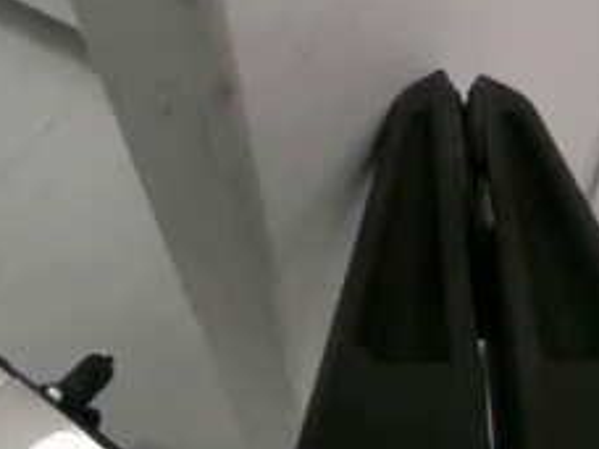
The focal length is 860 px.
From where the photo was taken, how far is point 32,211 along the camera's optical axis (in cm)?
97.3

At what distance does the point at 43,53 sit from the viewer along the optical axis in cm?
108.0

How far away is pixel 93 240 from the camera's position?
94.3cm

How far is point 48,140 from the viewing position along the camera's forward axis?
1.016 metres

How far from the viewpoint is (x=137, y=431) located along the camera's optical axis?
0.837m

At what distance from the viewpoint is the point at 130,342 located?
0.880 m

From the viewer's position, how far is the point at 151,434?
83.5 cm

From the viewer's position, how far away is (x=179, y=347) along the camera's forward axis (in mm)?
866

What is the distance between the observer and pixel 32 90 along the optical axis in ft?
3.468

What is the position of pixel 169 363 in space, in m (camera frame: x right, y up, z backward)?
(-0.122, -0.133, -0.861)
